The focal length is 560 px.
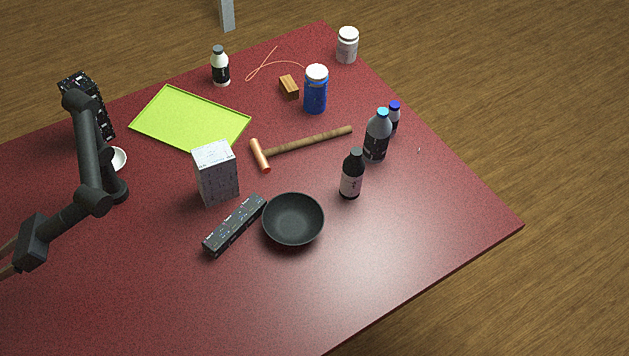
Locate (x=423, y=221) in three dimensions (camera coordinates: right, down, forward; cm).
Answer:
(28.6, 11.4, 146.7)

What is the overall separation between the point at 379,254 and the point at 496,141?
159.0 centimetres

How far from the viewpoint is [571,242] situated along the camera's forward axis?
8.019 feet

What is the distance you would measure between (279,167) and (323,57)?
465 mm

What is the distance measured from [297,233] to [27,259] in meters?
0.611

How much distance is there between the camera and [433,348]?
7.021 feet

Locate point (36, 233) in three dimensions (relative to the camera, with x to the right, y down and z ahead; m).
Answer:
(-0.564, 0.114, 1.137)

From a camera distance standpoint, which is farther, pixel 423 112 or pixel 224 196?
pixel 423 112

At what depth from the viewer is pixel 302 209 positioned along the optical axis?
145.9 centimetres

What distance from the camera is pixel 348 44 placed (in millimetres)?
1726

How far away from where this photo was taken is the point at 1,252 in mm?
1209

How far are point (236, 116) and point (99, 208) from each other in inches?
24.54

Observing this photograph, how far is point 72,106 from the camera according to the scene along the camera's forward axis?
3.849 ft

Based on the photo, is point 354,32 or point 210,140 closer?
point 210,140

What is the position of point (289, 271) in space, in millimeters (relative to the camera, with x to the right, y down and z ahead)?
(-60, 228, 1364)

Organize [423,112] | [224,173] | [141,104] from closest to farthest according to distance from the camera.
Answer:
[224,173] → [141,104] → [423,112]

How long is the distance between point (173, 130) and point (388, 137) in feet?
1.995

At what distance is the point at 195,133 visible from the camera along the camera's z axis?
159.9cm

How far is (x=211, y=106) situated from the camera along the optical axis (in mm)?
1662

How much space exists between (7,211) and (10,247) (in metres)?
0.258

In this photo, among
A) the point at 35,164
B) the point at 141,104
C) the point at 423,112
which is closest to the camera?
the point at 35,164

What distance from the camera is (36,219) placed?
1169 millimetres

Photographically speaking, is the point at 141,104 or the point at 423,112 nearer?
the point at 141,104
